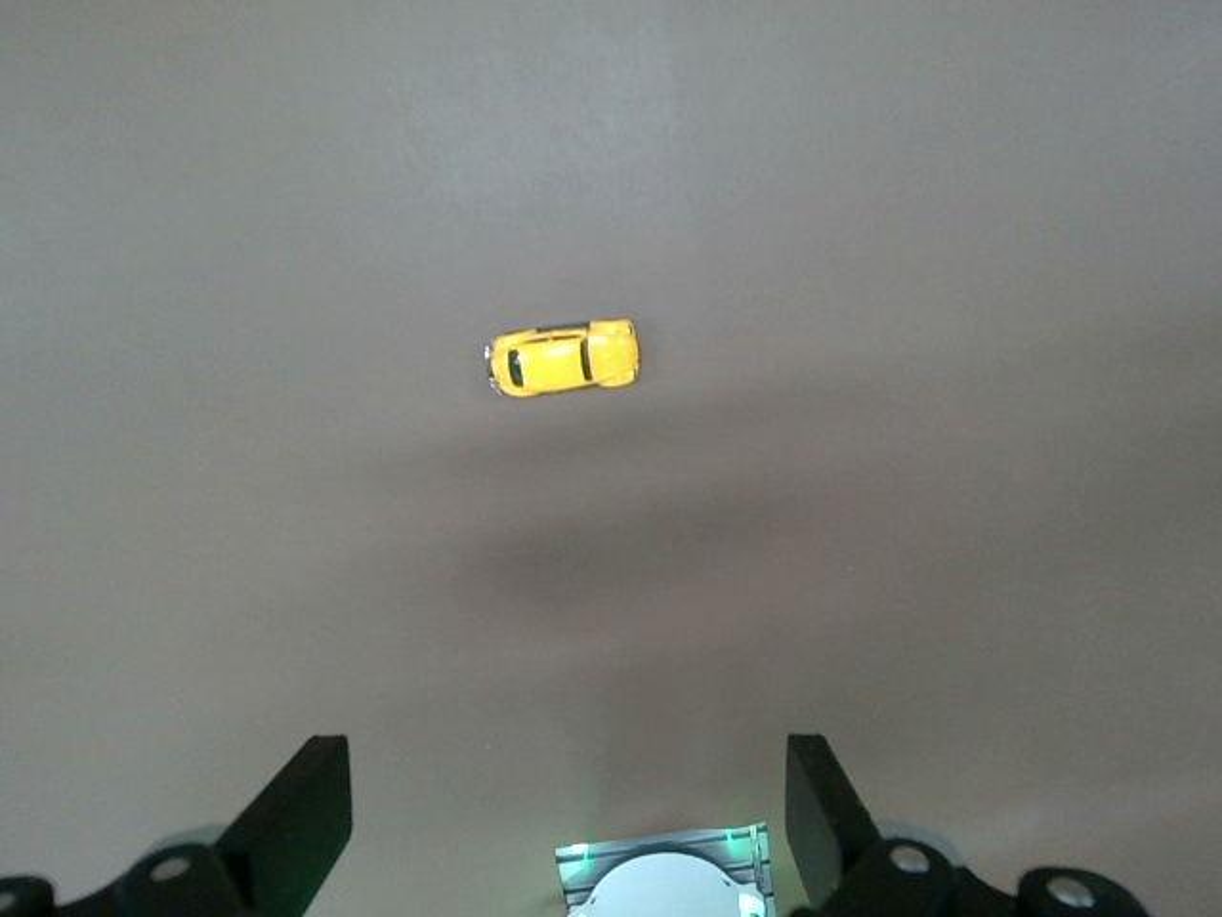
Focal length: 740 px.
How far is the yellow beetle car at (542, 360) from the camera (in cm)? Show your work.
Physical size ≈ 10.8 cm
Opposite edges: (488, 366), (638, 350)
Size in the image = √((638 - 488)² + (366 - 350)²) = 151 px
Depth = focal length × physical size / size in the image = 740 × 10.8 / 151 = 52.9 cm
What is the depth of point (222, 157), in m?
0.50
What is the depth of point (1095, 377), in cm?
55.8
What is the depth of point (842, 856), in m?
0.11
